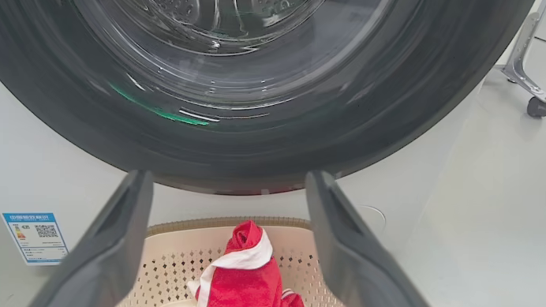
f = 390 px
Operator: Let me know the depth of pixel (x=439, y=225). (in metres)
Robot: 0.730
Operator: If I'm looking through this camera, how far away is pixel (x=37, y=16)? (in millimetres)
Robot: 318
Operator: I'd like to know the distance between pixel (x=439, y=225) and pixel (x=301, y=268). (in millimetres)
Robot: 341
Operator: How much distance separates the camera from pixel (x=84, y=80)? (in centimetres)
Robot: 35.1
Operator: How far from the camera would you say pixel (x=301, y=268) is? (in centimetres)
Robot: 51.4
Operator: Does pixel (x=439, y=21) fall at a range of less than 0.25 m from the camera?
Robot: No.
